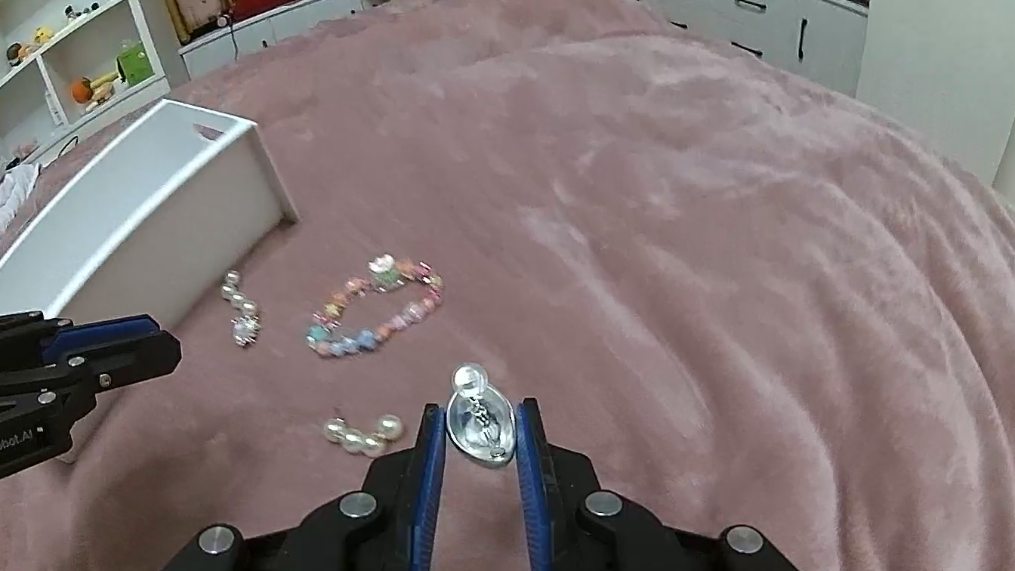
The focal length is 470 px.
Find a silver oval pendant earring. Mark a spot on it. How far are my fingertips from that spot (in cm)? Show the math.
Where the fingertips would meet: pixel (487, 425), depth ~ 12.9 cm
Silver oval pendant earring: pixel (481, 431), depth ~ 11.5 cm
Ahead = object depth - fingertip depth = 11.5 - 12.9 = -1.4 cm
Right of the fingertips ~ -0.2 cm
Down from the fingertips ~ -0.2 cm
Total distance = sqrt(ahead**2 + right**2 + down**2) = sqrt((-1.4)**2 + (-0.2)**2 + (-0.2)**2) = 1.4 cm
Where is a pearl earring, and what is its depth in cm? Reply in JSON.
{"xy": [359, 440], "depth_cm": 20.7}
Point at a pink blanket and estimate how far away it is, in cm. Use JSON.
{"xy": [710, 248], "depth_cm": 25.8}
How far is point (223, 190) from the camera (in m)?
0.290
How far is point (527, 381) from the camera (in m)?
0.222
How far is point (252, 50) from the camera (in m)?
1.372
